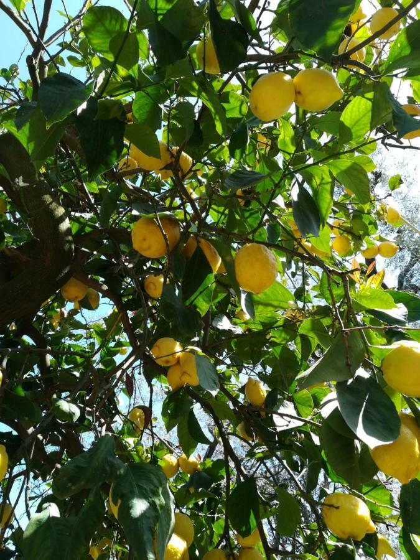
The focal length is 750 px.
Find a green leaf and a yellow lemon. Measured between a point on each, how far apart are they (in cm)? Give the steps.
Green leaf: pixel (99, 139), depth: about 96.5 cm
Yellow lemon: pixel (347, 516), depth: about 113.9 cm
Gap across the image: about 64.7 cm
Depth gap = 113.9 - 96.5 = 17.4 cm
Straight-line distance = sqrt(gap across the image^2 + depth gap^2) = sqrt(64.7^2 + 17.4^2) = 67.0 cm
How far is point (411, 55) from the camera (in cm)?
97.9
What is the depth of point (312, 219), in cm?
109.1
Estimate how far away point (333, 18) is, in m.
0.85
